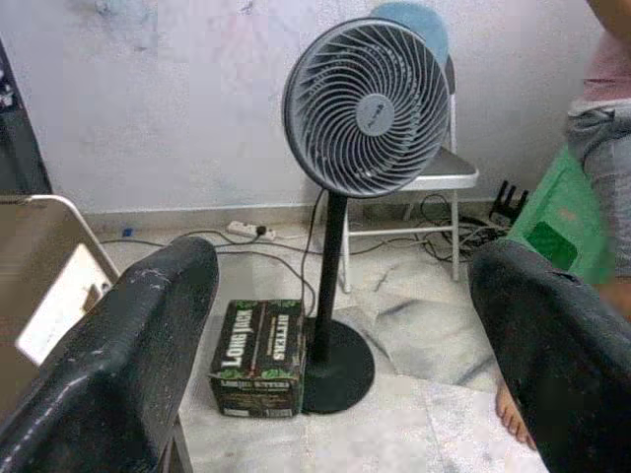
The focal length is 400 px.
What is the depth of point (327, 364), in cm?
99.7
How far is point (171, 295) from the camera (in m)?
0.07
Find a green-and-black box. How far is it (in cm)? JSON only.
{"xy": [258, 356], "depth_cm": 85.3}
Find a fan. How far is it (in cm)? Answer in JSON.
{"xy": [366, 108], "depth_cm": 58.2}
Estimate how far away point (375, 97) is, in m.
0.58
